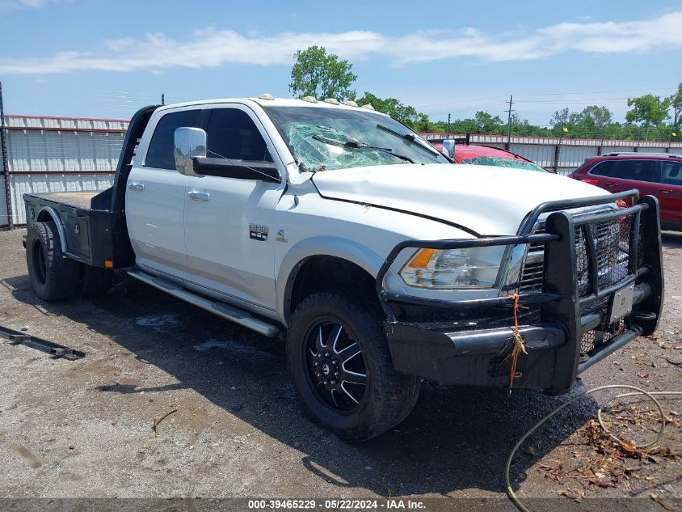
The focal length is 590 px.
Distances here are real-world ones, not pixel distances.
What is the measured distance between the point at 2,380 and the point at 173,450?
1.88 m

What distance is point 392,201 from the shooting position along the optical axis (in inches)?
133

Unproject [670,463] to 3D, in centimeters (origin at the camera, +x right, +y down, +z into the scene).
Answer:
(184, 115, 329)

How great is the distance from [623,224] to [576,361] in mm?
1166

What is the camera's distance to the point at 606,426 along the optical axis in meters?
3.74

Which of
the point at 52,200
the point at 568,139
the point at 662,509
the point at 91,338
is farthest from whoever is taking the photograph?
the point at 568,139

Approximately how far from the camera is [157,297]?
272 inches

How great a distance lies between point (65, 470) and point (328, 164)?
2.44 meters

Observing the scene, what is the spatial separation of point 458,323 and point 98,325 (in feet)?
13.9

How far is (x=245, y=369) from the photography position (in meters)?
4.73

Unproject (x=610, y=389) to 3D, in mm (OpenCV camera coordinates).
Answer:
(1965, 972, 4294)

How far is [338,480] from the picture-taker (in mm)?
3154

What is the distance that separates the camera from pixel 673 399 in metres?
4.15

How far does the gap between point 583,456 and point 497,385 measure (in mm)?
916

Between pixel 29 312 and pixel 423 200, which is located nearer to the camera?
pixel 423 200

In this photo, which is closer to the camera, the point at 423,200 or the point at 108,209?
the point at 423,200

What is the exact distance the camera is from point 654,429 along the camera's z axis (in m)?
3.66

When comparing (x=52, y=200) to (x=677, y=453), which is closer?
(x=677, y=453)

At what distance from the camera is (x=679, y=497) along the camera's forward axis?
297 centimetres

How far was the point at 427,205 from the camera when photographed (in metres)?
3.26

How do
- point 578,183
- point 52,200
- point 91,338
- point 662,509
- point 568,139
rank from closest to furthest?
point 662,509 → point 578,183 → point 91,338 → point 52,200 → point 568,139

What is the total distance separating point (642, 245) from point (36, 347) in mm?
4836

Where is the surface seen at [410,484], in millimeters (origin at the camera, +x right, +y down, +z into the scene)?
(366, 1210, 3116)
